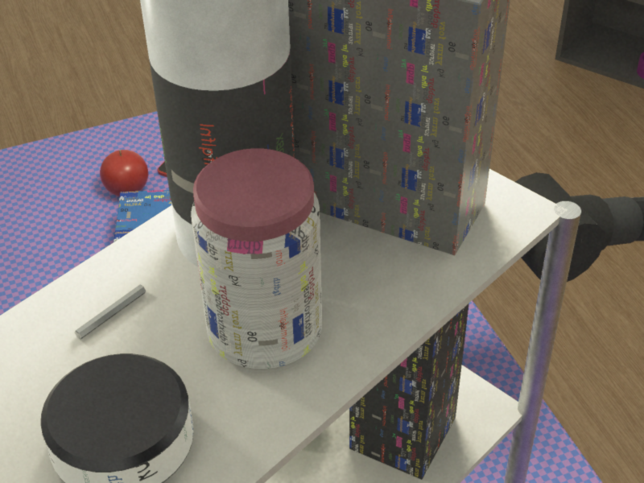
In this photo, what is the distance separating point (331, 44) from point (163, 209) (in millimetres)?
790

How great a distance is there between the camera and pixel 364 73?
66.7cm

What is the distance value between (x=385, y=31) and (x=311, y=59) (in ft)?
0.207

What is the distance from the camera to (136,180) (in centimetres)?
149.4

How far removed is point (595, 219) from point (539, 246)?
9.0 cm

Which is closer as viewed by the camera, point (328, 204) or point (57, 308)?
point (57, 308)

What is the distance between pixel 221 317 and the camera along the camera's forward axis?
2.075 feet

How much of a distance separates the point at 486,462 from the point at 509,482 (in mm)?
186

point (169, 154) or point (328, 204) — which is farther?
point (328, 204)

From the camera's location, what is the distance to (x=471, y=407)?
3.059 ft

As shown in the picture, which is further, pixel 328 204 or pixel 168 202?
pixel 168 202

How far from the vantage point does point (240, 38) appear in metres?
0.597

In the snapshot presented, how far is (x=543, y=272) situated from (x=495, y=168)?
6.470 feet

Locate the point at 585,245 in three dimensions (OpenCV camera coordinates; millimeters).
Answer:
(297, 5, 1173)

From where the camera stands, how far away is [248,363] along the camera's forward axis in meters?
0.652

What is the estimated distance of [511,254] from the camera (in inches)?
28.90

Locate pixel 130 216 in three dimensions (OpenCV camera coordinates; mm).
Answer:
(-259, -33, 1408)

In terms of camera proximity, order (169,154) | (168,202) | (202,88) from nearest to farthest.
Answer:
(202,88)
(169,154)
(168,202)

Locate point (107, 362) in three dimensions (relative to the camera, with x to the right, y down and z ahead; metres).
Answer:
(-0.128, 0.072, 0.622)

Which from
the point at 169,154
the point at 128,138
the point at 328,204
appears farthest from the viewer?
the point at 128,138

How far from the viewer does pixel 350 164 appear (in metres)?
0.723

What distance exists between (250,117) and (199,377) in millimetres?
167

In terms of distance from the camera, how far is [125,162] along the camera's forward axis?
4.883 feet
